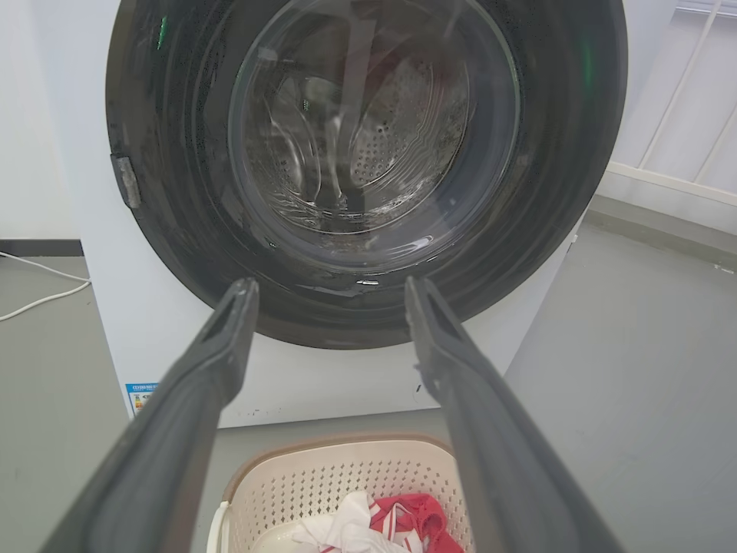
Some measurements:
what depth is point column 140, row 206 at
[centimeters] 34.2cm
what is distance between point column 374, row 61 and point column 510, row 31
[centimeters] 13.2cm
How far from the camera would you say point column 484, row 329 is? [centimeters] 60.8cm
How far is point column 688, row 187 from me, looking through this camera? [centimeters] 154.9cm
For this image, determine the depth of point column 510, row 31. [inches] 13.9in
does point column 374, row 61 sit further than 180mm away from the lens yes
